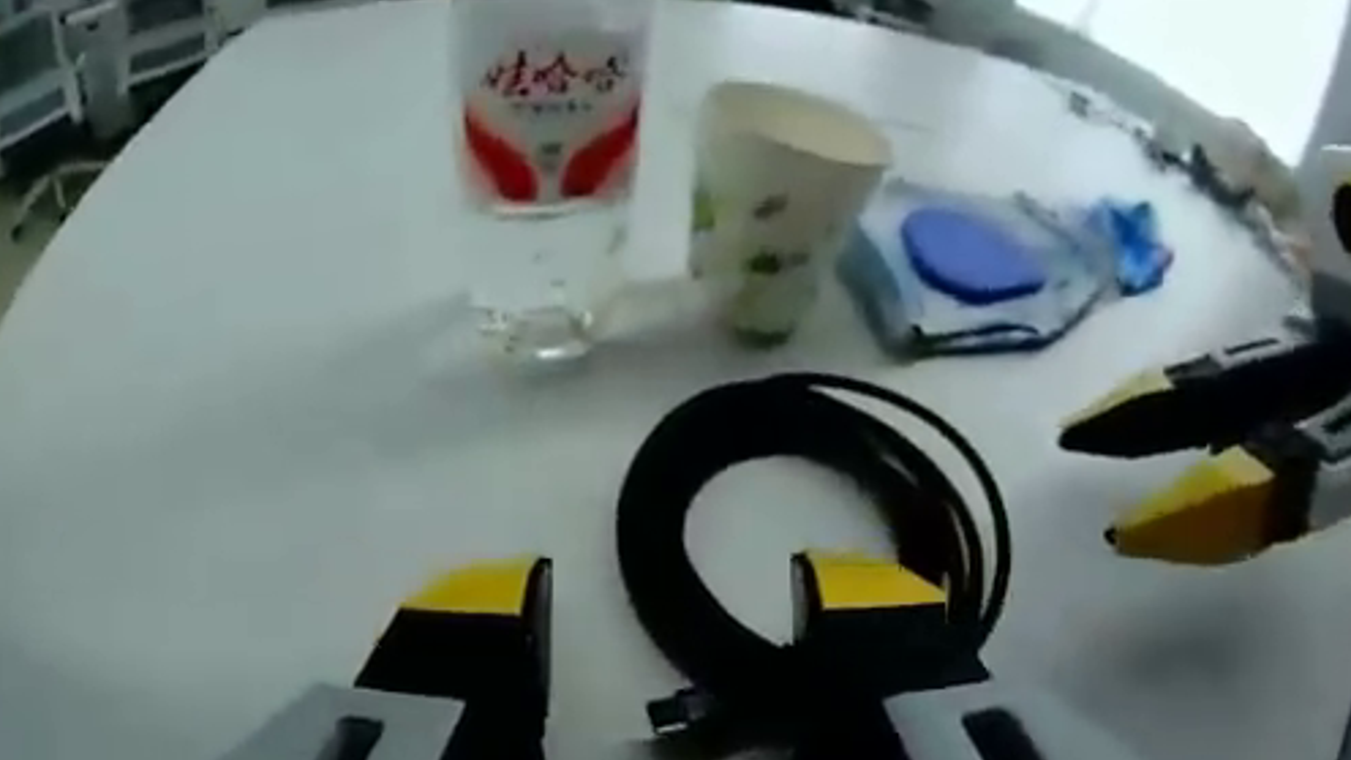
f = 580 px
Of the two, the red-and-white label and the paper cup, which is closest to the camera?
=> It's the red-and-white label.
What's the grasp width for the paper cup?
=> Best guess: 2.1 in.
